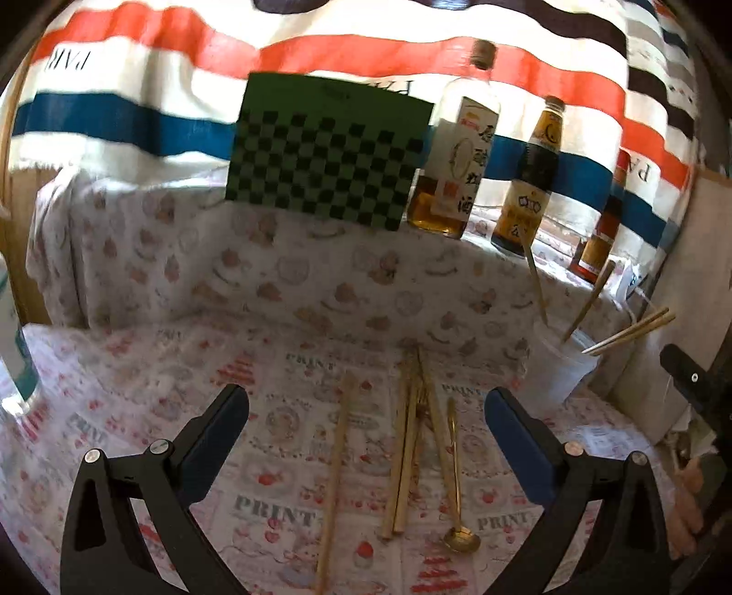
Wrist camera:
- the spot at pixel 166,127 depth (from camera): 0.219 metres.
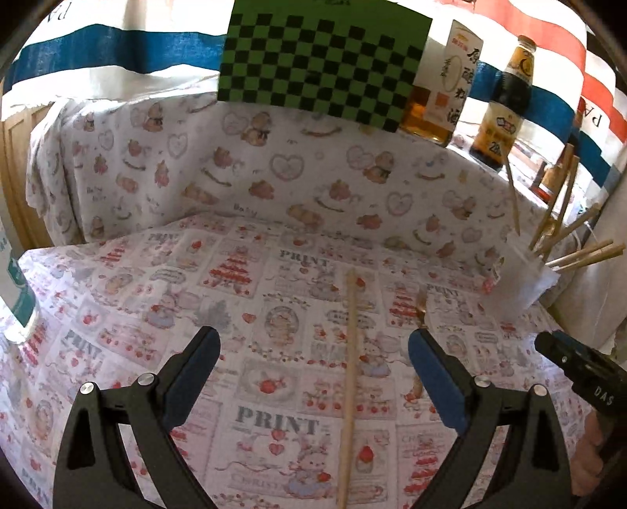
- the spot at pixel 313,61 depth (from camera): 0.151 metres.
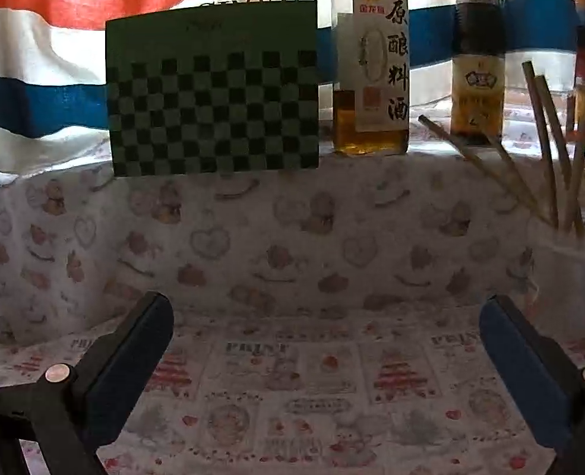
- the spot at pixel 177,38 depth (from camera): 0.236 metres.
